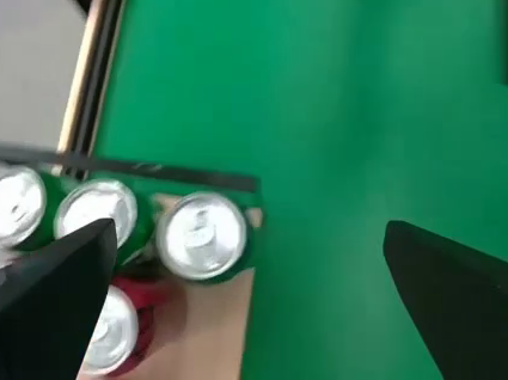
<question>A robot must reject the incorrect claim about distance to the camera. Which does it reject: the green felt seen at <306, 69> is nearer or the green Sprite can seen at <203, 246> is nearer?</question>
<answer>the green felt is nearer</answer>
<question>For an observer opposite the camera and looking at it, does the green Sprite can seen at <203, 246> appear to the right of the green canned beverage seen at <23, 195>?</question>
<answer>no</answer>
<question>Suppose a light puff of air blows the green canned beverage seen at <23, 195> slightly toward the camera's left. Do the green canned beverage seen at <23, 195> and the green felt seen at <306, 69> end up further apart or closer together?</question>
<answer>further apart</answer>
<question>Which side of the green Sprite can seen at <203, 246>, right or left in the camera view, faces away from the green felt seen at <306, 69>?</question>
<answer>left</answer>
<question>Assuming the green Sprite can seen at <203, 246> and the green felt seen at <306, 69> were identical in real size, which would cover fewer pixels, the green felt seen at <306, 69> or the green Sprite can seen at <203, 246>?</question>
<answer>the green felt</answer>
